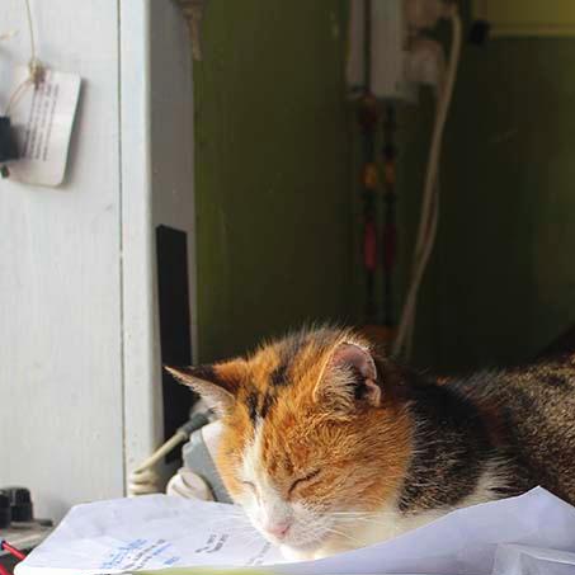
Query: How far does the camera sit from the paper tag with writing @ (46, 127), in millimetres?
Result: 876 mm
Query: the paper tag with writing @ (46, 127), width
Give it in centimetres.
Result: 3.4 cm
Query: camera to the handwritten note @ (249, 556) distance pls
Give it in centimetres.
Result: 76.0 cm
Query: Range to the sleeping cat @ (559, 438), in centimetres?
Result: 85.4 cm
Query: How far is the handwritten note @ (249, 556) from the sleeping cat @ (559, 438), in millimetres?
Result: 182 mm
